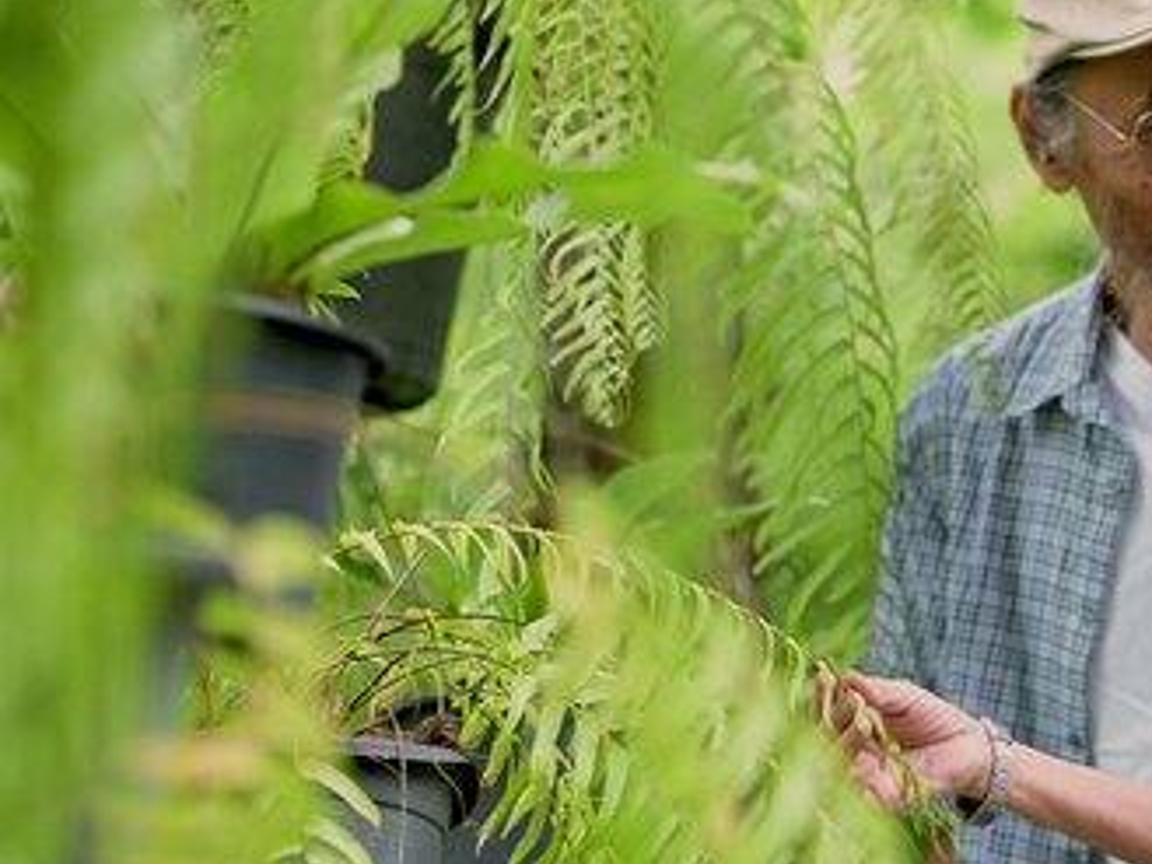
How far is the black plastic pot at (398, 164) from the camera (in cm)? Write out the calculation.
Endpoints: (439, 51), (384, 411)
Actual size ≈ 32.5 cm
Apparent size = √((439 − 384)² + (411 − 51)²) = 364 px
Focal length ≈ 4140 px
Distance = focal length × actual size ÷ apparent size = 4140 × 32.5 ÷ 364 = 369.6 cm
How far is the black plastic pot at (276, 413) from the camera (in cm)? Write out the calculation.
Endpoints: (308, 314), (242, 523)
Actual size ≈ 9.3 cm
Apparent size = √((308 − 242)² + (523 − 314)²) = 219 px
Distance = focal length × actual size ÷ apparent size = 4140 × 9.3 ÷ 219 = 175.8 cm
